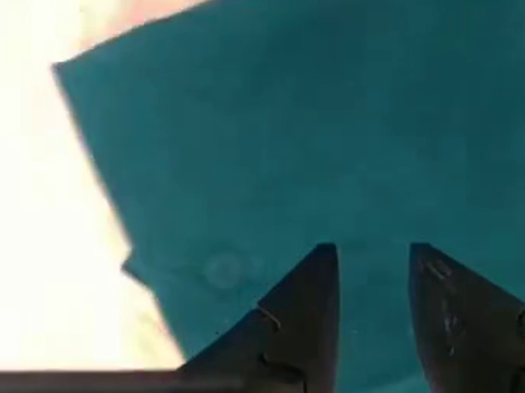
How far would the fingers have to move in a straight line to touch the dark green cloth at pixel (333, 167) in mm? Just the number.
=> 31
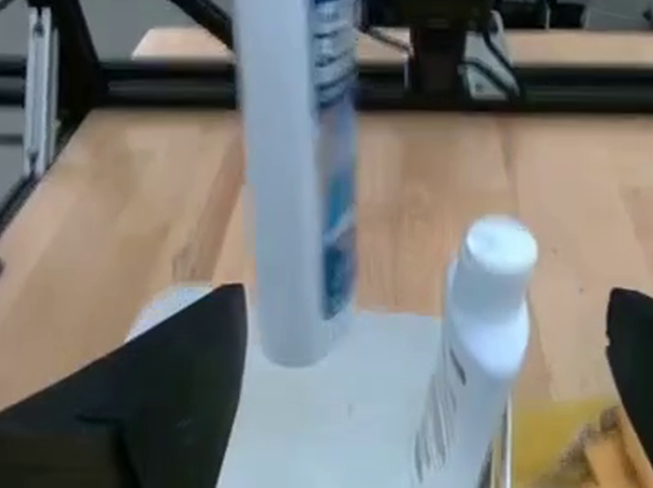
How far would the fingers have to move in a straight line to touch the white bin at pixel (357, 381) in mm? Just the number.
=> 275
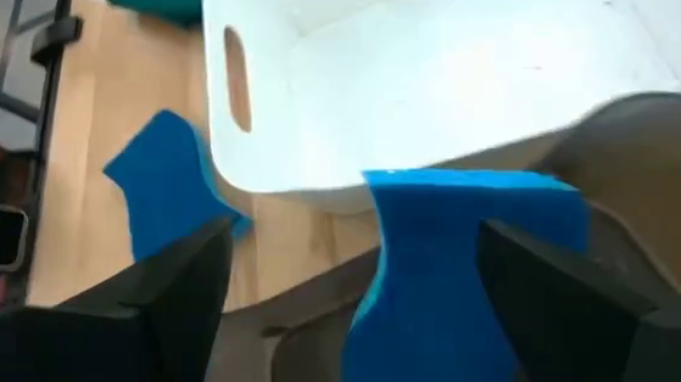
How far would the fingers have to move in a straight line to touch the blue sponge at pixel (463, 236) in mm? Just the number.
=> 32
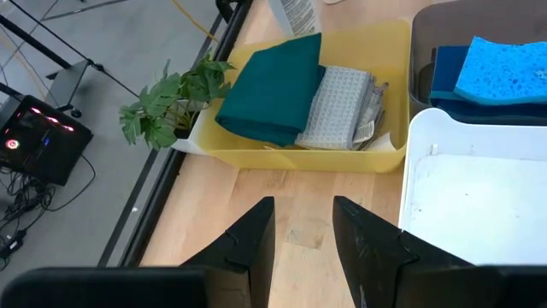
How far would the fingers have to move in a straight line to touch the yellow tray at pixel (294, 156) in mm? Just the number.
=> 213
